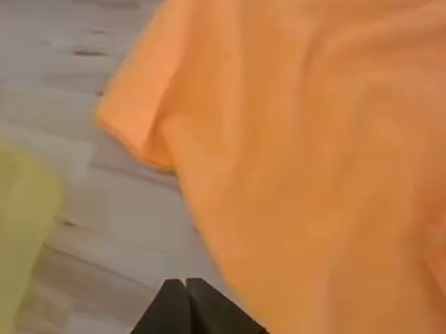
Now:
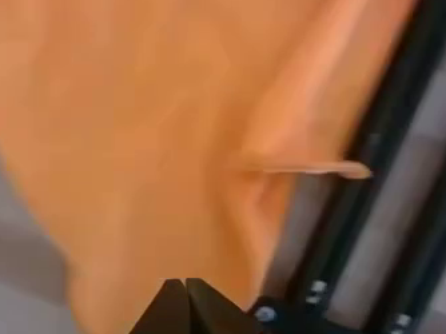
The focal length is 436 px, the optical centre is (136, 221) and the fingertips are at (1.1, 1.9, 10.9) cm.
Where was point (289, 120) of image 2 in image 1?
out of view
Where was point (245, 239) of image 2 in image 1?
out of view
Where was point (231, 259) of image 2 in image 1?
out of view
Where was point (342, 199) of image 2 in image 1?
out of view
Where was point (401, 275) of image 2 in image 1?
out of view
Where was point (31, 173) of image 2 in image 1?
[235, 260]
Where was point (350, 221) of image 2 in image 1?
out of view
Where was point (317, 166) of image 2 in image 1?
out of view
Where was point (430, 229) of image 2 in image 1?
out of view
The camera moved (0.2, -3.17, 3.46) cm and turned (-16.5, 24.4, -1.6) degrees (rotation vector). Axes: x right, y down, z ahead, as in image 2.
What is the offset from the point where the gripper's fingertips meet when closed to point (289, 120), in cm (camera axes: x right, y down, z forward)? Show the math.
Same point in image 1: out of view, so can't triangulate
Depth ≈ 23.1 cm
Right of the camera = (x − centre x) × depth / focal length = (289 − 136) × 23.1 / 436 = 8.1 cm
Down from the camera = (y − centre y) × depth / focal length = (120 − 221) × 23.1 / 436 = -5.4 cm
From the fingertips = (right, down, depth) − fingertips = (8.1, -5.4, 23.1) − (1.1, 1.9, 10.9) = (7.0, -7.3, 12.2) cm
Between the fingers? no
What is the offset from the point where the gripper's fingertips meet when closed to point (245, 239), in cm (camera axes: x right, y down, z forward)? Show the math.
Same point in image 1: out of view, so can't triangulate
Depth ≈ 24.8 cm
Right of the camera = (x − centre x) × depth / focal length = (245 − 136) × 24.8 / 436 = 6.2 cm
Down from the camera = (y − centre y) × depth / focal length = (239 − 221) × 24.8 / 436 = 1.0 cm
From the fingertips = (right, down, depth) − fingertips = (6.2, 1.0, 24.8) − (1.1, 1.9, 10.9) = (5.1, -0.9, 13.9) cm
Between the fingers? no
